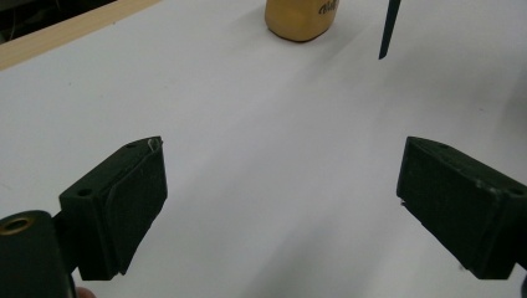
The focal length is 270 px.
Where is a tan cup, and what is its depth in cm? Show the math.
Pixel: (298, 19)
Endpoints: (265, 21), (332, 21)
Span in pixels = 332 − 265 = 67 px
Real span ≈ 7.3 cm
Depth = focal length × real span / span in pixels = 270 × 7.3 / 67 = 29.4 cm
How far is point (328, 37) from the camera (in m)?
0.303
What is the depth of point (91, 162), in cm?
19.7
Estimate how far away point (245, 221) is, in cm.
16.9
